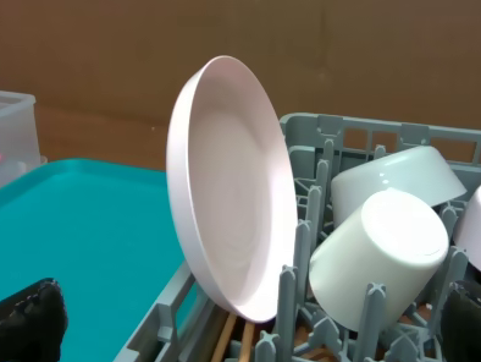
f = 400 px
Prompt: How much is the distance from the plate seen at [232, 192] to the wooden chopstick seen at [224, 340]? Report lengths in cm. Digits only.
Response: 10.3

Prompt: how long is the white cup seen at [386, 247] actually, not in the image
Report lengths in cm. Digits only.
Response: 9.9

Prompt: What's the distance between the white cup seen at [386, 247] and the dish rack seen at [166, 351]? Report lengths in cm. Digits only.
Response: 13.4

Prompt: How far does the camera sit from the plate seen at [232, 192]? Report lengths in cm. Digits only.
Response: 30.2

